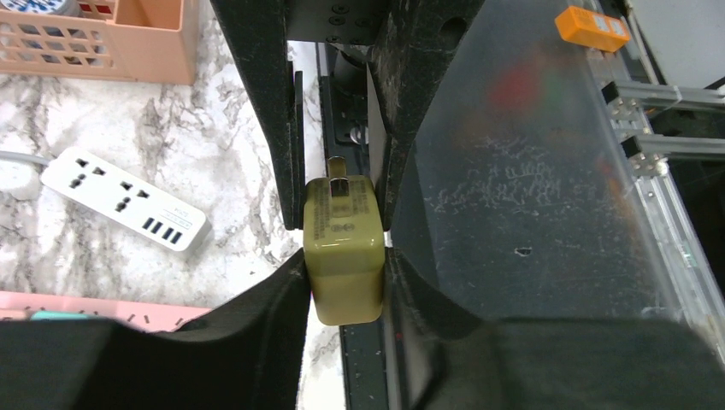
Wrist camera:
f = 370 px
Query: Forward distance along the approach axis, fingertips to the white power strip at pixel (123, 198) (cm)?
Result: 16.8
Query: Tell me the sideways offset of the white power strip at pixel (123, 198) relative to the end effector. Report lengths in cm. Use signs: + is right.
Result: -23.7
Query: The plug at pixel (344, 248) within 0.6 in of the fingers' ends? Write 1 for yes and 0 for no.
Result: 0
